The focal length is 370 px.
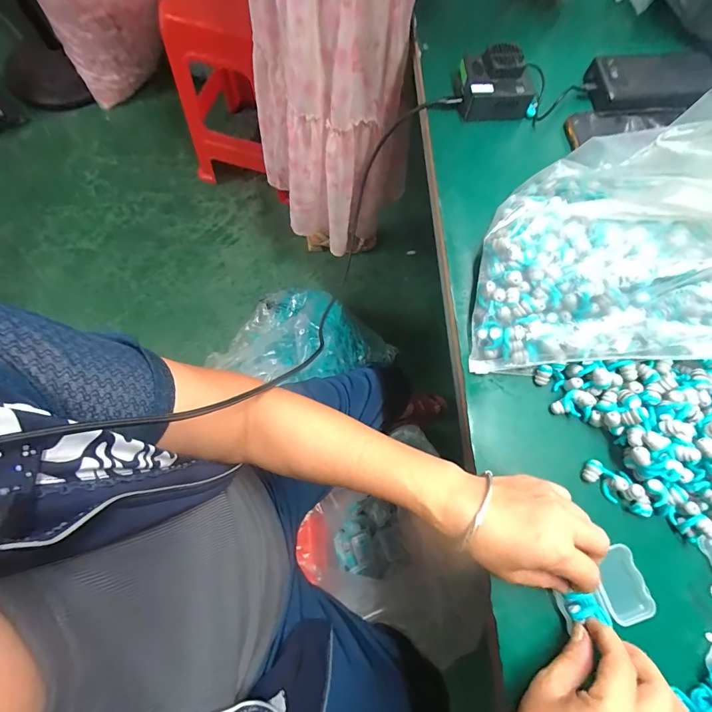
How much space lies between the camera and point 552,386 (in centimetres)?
36.3

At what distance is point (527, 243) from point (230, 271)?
1.056 m

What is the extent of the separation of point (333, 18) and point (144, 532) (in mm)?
613

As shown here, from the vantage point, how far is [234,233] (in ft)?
4.156

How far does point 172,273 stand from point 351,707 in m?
1.184

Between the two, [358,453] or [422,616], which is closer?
[358,453]

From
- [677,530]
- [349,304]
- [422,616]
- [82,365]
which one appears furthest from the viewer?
[349,304]

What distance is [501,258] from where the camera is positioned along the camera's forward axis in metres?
0.363

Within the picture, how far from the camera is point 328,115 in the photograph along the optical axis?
2.097 feet

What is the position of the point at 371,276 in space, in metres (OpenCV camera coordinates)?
(0.050, -0.255, 1.194)

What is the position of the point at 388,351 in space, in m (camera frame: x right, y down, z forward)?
(0.096, -0.013, 1.087)

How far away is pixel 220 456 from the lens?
314mm

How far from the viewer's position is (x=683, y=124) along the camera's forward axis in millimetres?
293

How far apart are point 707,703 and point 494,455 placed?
0.756 feet

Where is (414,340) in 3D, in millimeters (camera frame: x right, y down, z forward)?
(172, -46, 1104)

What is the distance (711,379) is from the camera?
0.337m

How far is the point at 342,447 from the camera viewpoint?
0.303 m

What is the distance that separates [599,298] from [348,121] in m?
0.514

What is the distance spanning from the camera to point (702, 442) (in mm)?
313

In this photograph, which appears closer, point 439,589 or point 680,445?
point 680,445

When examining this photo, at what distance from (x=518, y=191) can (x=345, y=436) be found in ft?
1.043

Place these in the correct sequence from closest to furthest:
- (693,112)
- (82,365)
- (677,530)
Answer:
1. (82,365)
2. (693,112)
3. (677,530)

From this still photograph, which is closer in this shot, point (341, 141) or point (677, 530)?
point (677, 530)
